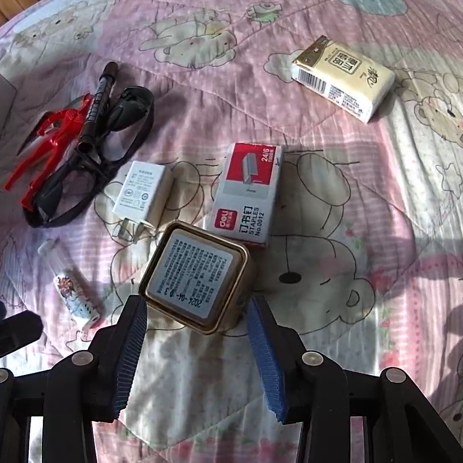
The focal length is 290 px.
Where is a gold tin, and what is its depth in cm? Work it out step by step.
Location: (198, 278)
Opposite edges: (179, 322), (218, 236)
Size in the image = √((218 − 179)² + (322 − 236)²) = 94 px
True size ≈ 4.7 cm
Depth = focal length × true size / size in the image = 290 × 4.7 / 94 = 14.5 cm
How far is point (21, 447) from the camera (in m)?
0.051
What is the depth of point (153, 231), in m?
0.208
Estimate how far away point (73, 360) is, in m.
0.075
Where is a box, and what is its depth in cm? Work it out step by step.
Location: (248, 184)
Opposite edges: (218, 186), (275, 196)
Size in the image = √((275 − 218)² + (196 − 186)²) = 58 px
True size ≈ 3.7 cm
Depth = focal length × true size / size in the image = 290 × 3.7 / 58 = 18.5 cm
